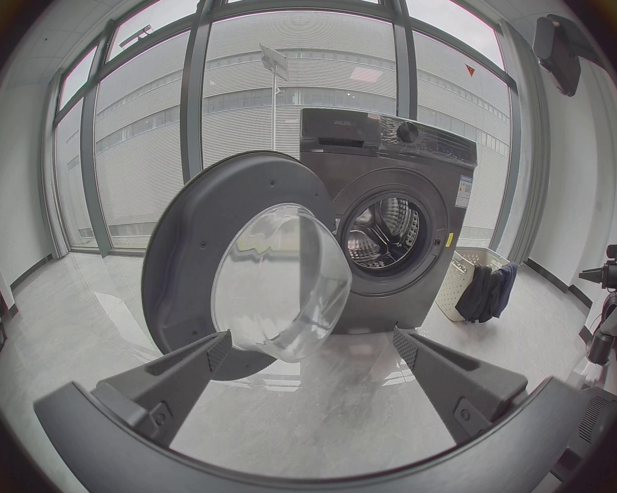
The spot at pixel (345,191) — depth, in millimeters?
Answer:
467
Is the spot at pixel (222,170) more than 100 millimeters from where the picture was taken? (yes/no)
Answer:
Yes.
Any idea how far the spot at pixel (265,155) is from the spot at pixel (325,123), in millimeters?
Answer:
261
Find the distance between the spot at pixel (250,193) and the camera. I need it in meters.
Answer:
0.218
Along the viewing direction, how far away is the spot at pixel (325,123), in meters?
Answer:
0.384
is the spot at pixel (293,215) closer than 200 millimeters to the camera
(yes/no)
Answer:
No.
